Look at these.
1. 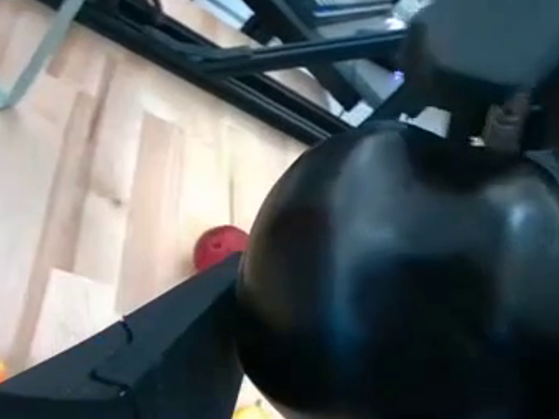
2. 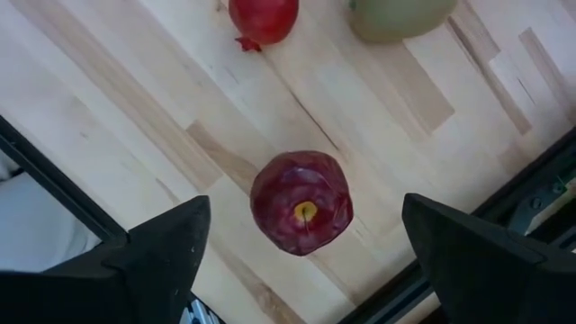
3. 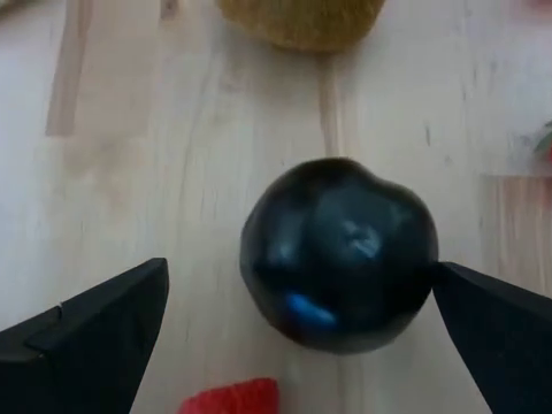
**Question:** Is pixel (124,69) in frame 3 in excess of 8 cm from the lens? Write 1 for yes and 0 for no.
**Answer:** 1

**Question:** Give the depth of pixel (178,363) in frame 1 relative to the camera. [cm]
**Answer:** About 7 cm.

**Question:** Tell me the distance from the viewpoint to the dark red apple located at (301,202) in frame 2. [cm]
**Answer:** About 17 cm.

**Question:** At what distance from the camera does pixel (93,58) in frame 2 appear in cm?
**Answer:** About 22 cm.

